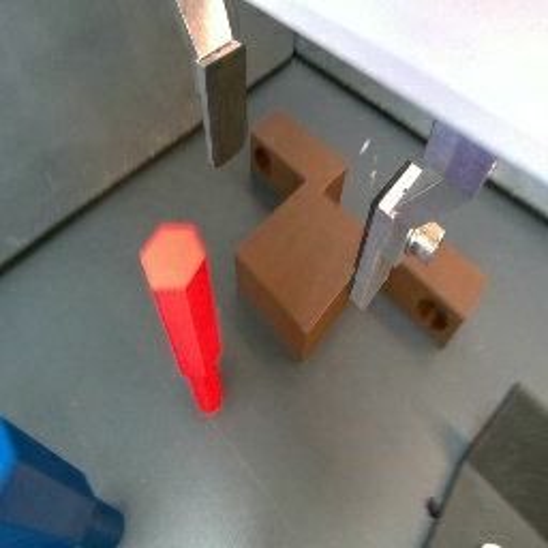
(1) What depth does the camera see the spot at 429,516 at? Tell me briefly.
Solution: Its depth is about 172 mm.
(2) Compute the depth difference, the spot at 142,476 minus the spot at 189,337. Tell me briefly.
Solution: That's about 45 mm.
(3) Seen from the camera, which is farther off, the spot at 328,439 or the spot at 180,349? Tell me briefly.
Solution: The spot at 328,439 is further away.
(4) Check which of the spot at 146,454 and the spot at 345,97 is farther from the camera. Tell me briefly.
Solution: It would be the spot at 345,97.
(5) How far does the spot at 142,476 sit from the spot at 345,97? Tell me briefly.
Solution: approx 303 mm
